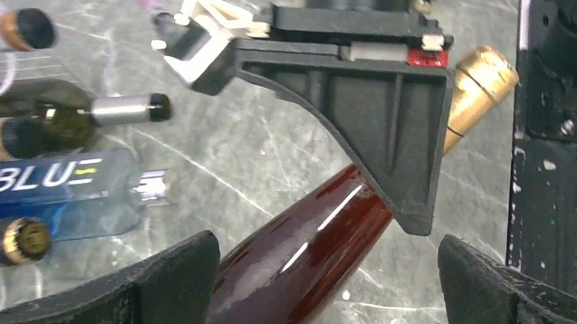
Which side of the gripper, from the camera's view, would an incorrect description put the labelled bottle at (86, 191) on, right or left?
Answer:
right
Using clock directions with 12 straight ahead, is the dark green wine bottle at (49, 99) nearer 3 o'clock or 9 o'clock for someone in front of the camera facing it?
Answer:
3 o'clock
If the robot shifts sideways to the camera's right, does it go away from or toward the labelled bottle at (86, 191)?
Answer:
away from
